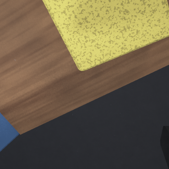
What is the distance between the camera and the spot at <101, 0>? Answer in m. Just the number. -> 0.152
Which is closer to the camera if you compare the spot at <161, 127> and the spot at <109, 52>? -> spot at <109, 52>
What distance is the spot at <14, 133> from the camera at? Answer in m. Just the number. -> 0.254
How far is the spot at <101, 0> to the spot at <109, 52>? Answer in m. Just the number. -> 0.038
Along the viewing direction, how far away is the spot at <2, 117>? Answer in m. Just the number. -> 0.242
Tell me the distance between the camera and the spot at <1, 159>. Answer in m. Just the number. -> 1.545
